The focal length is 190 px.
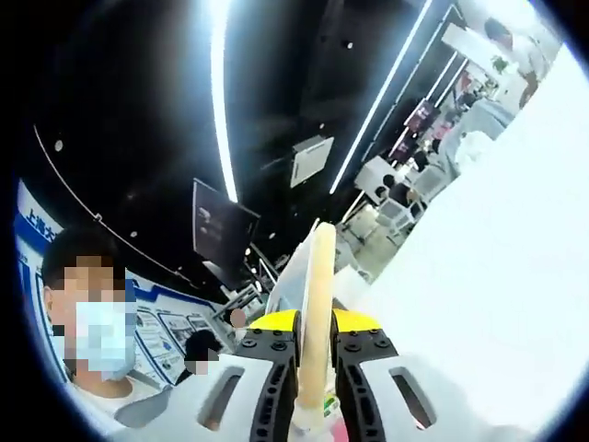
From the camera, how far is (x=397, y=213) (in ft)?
10.017

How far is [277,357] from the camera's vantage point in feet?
0.205

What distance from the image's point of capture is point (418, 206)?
2.710 m

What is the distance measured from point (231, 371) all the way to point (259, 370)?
11 mm

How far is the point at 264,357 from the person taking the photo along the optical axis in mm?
62

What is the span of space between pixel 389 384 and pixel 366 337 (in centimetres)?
3.0

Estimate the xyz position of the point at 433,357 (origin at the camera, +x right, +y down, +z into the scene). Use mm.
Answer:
(105, 117, 117)

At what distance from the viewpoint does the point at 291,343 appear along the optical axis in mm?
72

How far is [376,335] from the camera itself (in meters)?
0.074

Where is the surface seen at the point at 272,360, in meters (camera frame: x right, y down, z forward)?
(-0.016, 0.052, 0.061)

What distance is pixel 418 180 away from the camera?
8.779ft

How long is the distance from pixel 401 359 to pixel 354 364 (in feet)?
0.059

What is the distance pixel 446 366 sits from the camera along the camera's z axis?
94 millimetres

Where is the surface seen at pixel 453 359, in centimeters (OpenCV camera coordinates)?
(10.9, 10.5, 9.5)

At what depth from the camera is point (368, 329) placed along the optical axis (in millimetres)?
80
